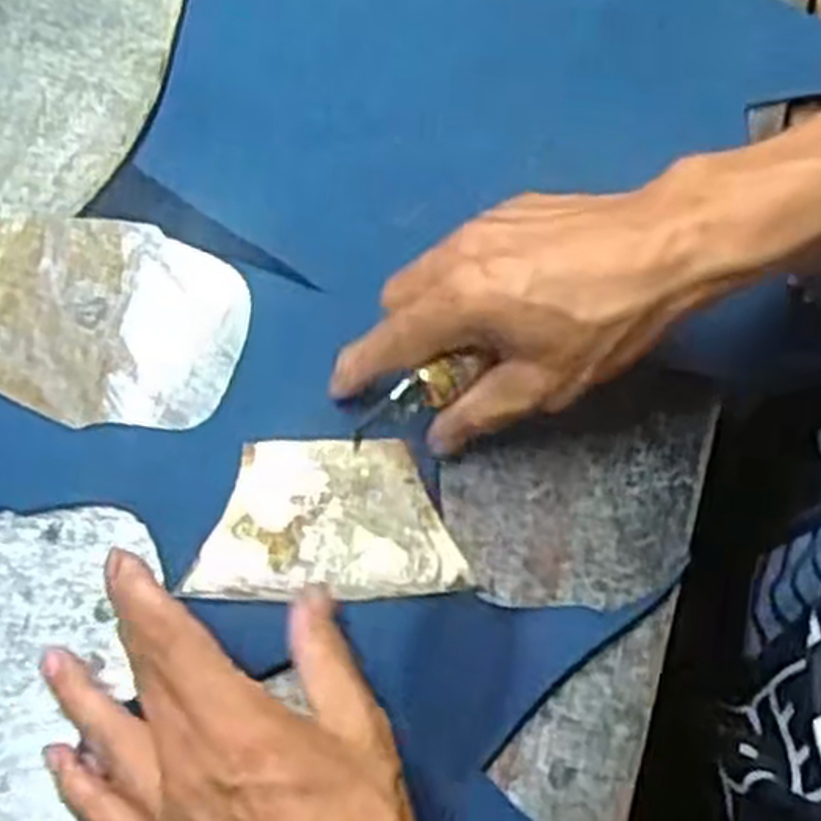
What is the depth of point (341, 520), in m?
0.448
